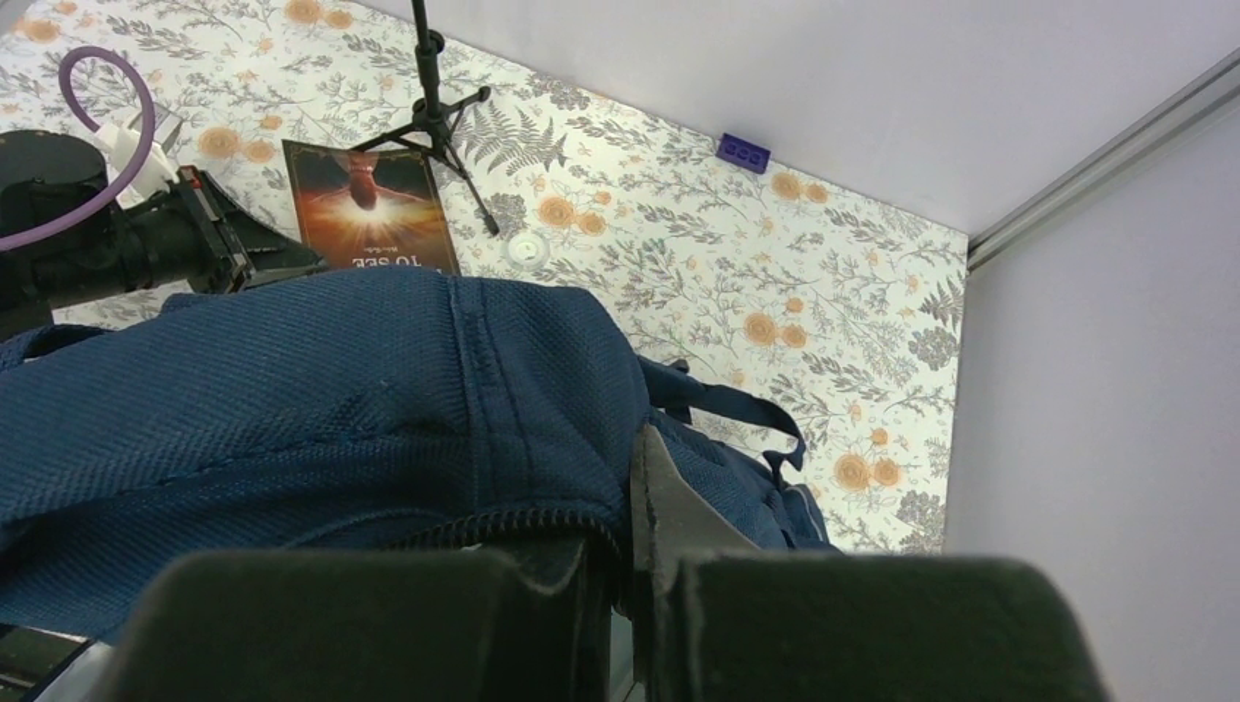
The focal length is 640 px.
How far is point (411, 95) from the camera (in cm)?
72.6
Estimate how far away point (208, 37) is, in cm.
70.0
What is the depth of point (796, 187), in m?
0.790
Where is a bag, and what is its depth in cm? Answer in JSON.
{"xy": [372, 408], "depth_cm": 10.8}
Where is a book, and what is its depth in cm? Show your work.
Position in the image: (372, 223)
Edges: (295, 202), (444, 212)
Size in the image = sqrt((444 - 295)^2 + (212 - 202)^2) = 149 px
Real size: about 14.9 cm
Depth = focal length * real size / size in the image = 640 * 14.9 / 149 = 64.0 cm
